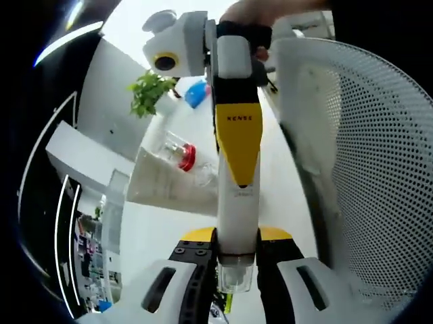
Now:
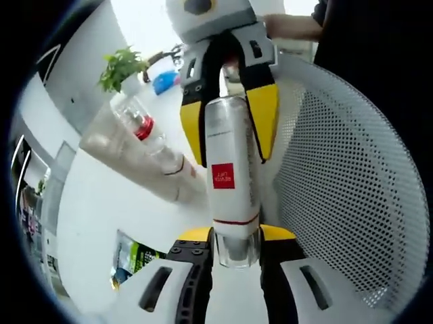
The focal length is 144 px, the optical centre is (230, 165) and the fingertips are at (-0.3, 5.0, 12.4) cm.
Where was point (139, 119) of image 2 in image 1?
[179, 151]
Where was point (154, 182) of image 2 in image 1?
[210, 208]
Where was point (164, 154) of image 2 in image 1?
[214, 183]
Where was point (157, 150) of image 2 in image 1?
[206, 181]
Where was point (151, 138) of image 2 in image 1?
[196, 167]
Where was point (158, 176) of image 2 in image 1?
[212, 202]
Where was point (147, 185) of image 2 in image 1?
[201, 212]
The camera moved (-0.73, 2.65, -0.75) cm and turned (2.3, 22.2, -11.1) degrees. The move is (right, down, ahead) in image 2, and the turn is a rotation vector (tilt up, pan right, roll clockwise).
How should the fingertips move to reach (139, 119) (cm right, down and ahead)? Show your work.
Same point in image 1: (179, 151)
Lens distortion: too large to triangulate
Estimated depth ~ 14.2 cm
Right of the camera ~ -11.2 cm
Down from the camera ~ -5.6 cm
From the fingertips = (right, down, depth) - fingertips = (-11.2, -5.6, 14.2) - (-0.3, 5.0, 12.4) = (-10.9, -10.6, 1.8) cm
Between the fingers? no
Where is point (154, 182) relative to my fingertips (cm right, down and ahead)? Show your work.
Same point in image 1: (210, 208)
Lens distortion: small
Corrected for the turn = (210, 208) rotated by (-2.3, -22.2, 11.1) degrees = (135, 210)
Shift in y = 210 - 182 = 28 px
Pixels from centre = 210 - 165 = 45 px
Depth = (focal length * move down - pixels from centre * move ahead) / shift = (144 * 2.65 - 45 * (-0.75)) / 28 = (381.6 - (-33.75)) / 28 = 415.35 / 28 = 14.8 cm
Right of the camera ~ -8.7 cm
Down from the camera ~ 1.9 cm
From the fingertips = (right, down, depth) - fingertips = (-8.7, 1.9, 14.8) - (-0.3, 5.0, 12.4) = (-8.4, -3.1, 2.4) cm
Between the fingers? no
